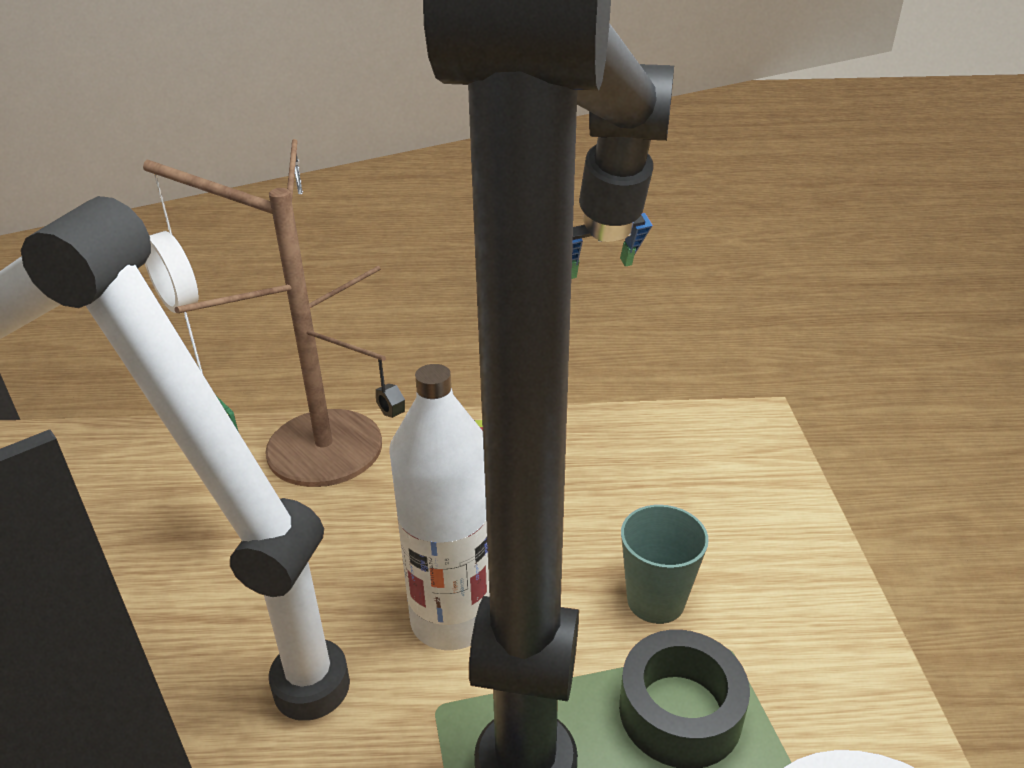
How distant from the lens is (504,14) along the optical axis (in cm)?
35.7

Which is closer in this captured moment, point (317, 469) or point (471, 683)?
point (471, 683)

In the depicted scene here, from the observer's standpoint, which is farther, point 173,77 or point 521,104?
point 173,77

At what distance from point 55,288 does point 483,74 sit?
35.7cm

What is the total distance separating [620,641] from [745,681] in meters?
0.141

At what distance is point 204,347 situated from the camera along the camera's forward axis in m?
2.582

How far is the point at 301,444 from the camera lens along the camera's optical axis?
3.657ft

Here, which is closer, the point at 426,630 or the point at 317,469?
the point at 426,630

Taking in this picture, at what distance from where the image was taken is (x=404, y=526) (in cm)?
78.7

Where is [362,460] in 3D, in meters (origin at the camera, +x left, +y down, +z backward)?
(0.190, 0.097, -1.087)

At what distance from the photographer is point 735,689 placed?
0.768m

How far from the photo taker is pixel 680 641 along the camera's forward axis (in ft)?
2.661

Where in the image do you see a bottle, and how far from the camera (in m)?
(441,512), 0.754 m

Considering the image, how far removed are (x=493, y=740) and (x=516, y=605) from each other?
8.82 inches

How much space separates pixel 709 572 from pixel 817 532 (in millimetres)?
150

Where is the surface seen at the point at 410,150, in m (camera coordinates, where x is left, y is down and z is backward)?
(0.467, -1.075, -3.930)

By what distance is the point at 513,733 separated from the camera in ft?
2.225

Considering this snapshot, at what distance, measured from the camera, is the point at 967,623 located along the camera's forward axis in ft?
5.626
